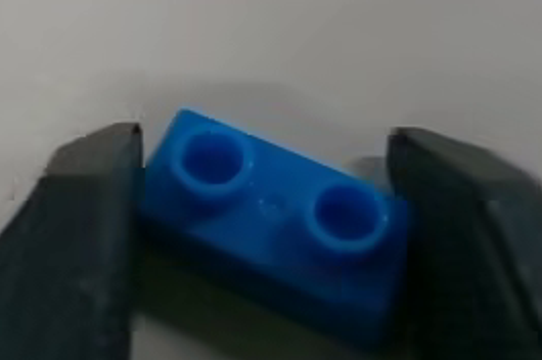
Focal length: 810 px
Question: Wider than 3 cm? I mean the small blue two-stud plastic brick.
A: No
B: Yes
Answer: A: No

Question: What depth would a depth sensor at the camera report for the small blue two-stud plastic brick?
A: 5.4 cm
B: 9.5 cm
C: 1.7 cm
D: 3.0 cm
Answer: B: 9.5 cm

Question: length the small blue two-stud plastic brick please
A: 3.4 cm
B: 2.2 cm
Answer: A: 3.4 cm

